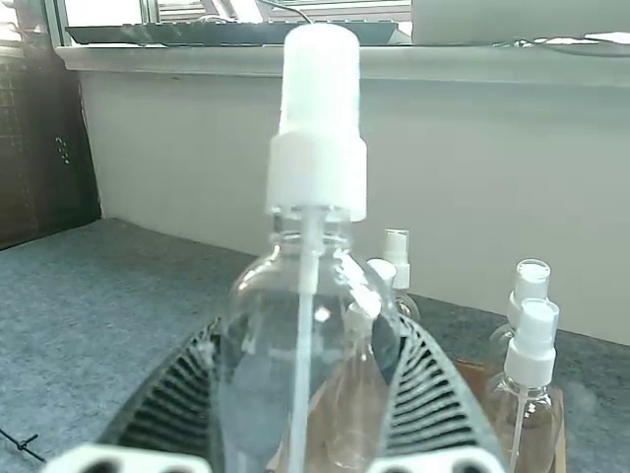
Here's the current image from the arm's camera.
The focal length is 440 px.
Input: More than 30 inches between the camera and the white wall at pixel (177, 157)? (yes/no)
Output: no
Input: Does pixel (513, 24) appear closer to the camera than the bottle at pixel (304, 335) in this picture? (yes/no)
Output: no
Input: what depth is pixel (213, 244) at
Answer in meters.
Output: approx. 0.658 meters
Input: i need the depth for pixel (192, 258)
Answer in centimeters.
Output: approx. 61.2 centimeters
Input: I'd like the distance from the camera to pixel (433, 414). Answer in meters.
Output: approx. 0.083 meters
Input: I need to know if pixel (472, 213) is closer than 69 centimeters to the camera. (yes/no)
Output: yes
